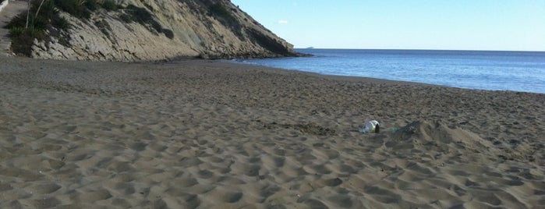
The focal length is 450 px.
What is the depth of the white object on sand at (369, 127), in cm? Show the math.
Endpoints: (358, 129), (380, 128)
True size ≈ 35.3 cm
Size in pixels = √((380 − 358)² + (129 − 128)²) = 22 px
Depth = focal length × true size / size in pixels = 450 × 35.3 / 22 = 722.0 cm
